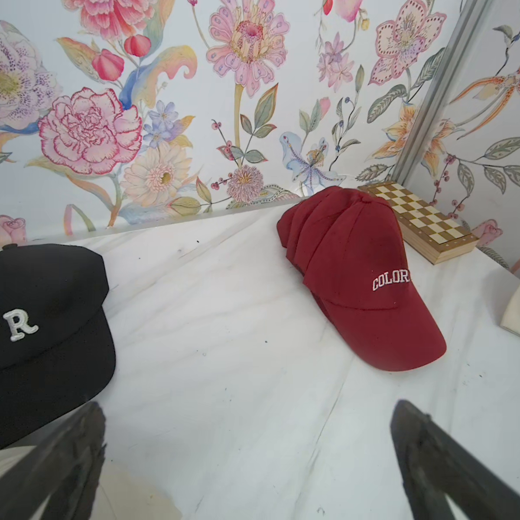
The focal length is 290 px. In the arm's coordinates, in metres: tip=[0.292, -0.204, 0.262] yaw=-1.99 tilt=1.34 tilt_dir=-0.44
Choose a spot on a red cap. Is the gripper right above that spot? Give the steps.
Red cap: pixel (346, 241)
Spot straight below the gripper: below the picture
Offset right in the picture ≈ 0.150 m
Offset up in the picture ≈ 0.282 m
Picture right, in the arm's axes = (cos(yaw), sin(yaw)) = (cos(-1.99), sin(-1.99)) = (-0.407, -0.913)
Picture up, in the arm's axes = (-sin(yaw), cos(yaw)) = (0.913, -0.407)
Move = offset right · picture right + offset up · picture up = 0.150 · (-0.407, -0.913) + 0.282 · (0.913, -0.407) = (0.196, -0.252) m
New position = tip + move = (0.292, -0.204) + (0.196, -0.252) = (0.488, -0.456) m
Distance to move = √(0.196² + (-0.252)²) = 0.319 m
Lined up (within 0.02 m)? 0.319 ≥ 0.02, so no
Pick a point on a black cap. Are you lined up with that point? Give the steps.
Black cap: pixel (14, 342)
Spot straight below the gripper: below the picture
Offset right in the picture ≈ -0.236 m
Offset up in the picture ≈ 0.144 m
Picture right, in the arm's axes = (cos(yaw), sin(yaw)) = (cos(-1.99), sin(-1.99)) = (-0.407, -0.913)
Picture up, in the arm's axes = (-sin(yaw), cos(yaw)) = (0.913, -0.407)
Move = offset right · picture right + offset up · picture up = -0.236 · (-0.407, -0.913) + 0.144 · (0.913, -0.407) = (0.228, 0.157) m
New position = tip + move = (0.292, -0.204) + (0.228, 0.157) = (0.520, -0.047) m
Distance to move = √(0.228² + 0.157²) = 0.277 m
Lined up (within 0.02 m)? 0.277 ≥ 0.02, so no
